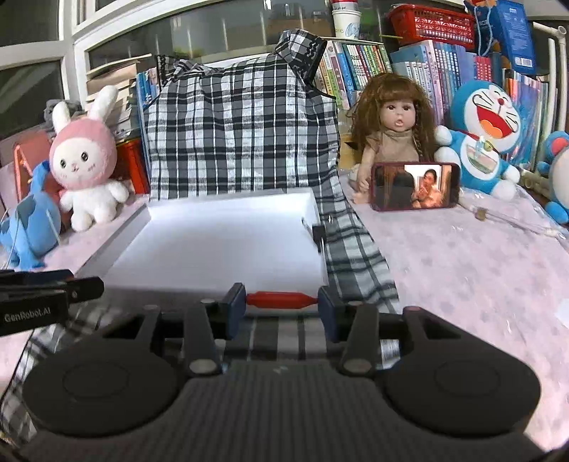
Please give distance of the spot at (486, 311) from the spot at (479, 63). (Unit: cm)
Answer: 59.6 cm
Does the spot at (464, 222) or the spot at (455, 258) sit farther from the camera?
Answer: The spot at (464, 222)
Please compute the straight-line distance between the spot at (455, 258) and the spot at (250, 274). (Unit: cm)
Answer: 25.8 cm
